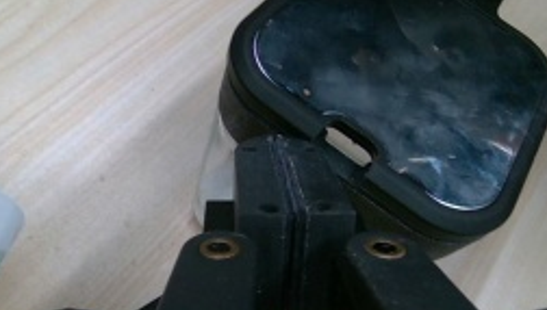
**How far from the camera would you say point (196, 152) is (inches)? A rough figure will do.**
8

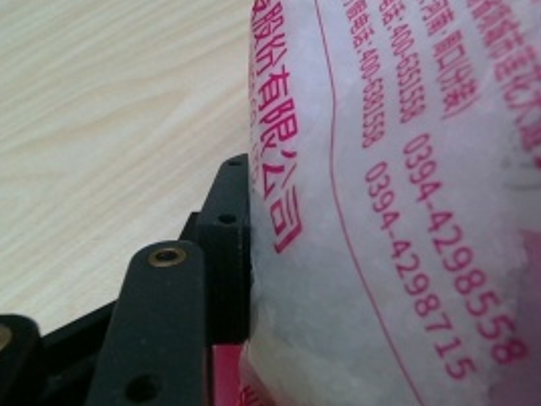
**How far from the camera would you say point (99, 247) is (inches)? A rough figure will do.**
6

